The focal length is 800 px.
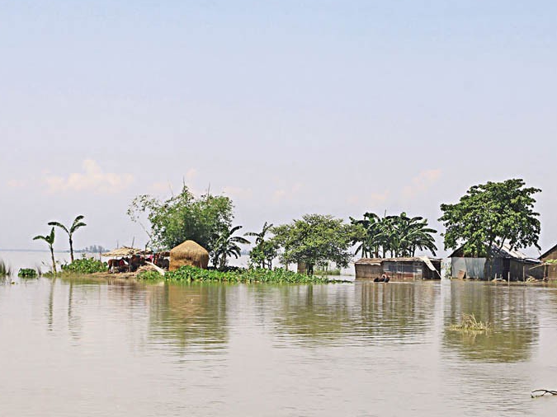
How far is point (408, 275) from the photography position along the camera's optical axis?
5691cm

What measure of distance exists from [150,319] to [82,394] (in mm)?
11134

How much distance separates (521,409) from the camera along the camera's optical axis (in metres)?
10.9

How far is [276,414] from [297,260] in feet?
142

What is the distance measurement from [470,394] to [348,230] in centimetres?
4381

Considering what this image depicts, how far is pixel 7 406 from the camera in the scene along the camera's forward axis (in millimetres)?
11087

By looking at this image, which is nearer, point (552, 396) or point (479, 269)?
point (552, 396)

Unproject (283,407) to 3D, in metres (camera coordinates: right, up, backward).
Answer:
(0.07, -2.78, -11.07)

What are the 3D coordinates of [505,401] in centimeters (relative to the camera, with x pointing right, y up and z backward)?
(328, -280, -1134)

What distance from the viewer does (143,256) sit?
1989 inches

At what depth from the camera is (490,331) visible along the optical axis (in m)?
20.7

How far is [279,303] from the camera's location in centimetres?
2999

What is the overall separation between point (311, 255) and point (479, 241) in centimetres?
1167

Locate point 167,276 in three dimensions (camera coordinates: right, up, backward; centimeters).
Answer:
(-650, -401, -4704)

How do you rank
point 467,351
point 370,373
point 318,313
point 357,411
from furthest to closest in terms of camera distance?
point 318,313 > point 467,351 > point 370,373 > point 357,411

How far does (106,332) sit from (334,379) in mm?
8312

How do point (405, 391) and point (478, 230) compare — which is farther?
point (478, 230)

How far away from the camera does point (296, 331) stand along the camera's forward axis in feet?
66.2

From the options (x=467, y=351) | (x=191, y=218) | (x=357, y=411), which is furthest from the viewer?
(x=191, y=218)

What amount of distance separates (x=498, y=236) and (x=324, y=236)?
12.1 m

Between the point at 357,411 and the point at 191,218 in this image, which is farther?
the point at 191,218

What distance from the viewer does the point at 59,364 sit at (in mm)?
14612

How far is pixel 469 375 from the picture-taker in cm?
1355
